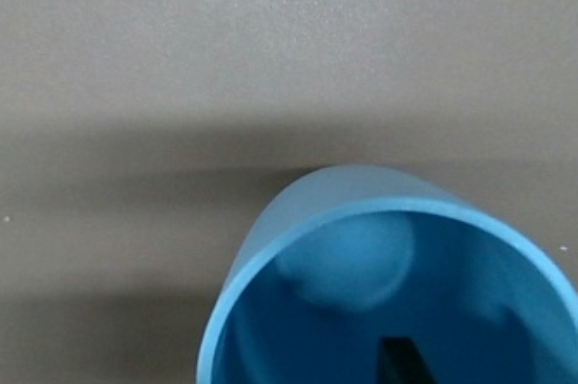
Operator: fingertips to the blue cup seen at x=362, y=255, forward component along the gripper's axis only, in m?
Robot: Around 0.074 meters forward.
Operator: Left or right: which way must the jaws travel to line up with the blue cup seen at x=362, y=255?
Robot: Confirmed: right.
